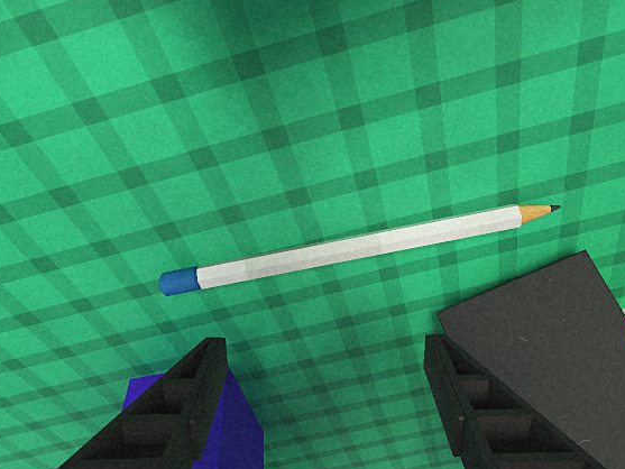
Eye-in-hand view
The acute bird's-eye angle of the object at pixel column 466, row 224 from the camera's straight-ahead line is 83 deg.
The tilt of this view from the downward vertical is 41 deg.
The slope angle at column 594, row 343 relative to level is 59 deg.
